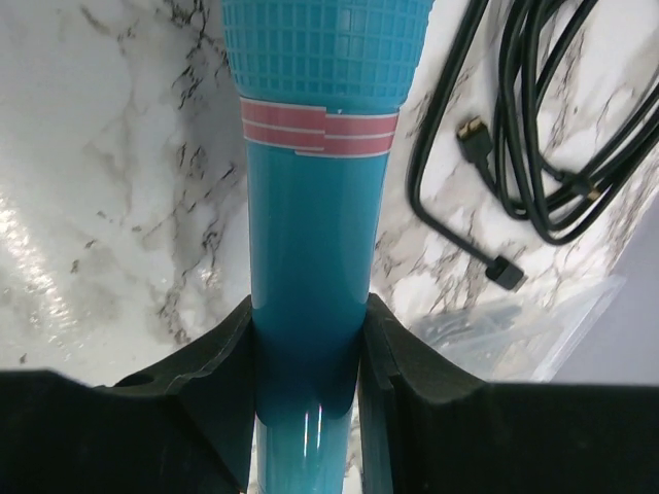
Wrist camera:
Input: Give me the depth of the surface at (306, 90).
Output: Approx. 7.9 cm
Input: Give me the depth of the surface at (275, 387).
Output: Approx. 11.6 cm
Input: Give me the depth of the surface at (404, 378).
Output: Approx. 7.4 cm
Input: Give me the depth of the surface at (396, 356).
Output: Approx. 8.7 cm
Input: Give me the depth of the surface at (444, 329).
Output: Approx. 30.7 cm
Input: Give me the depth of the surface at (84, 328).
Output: Approx. 17.9 cm
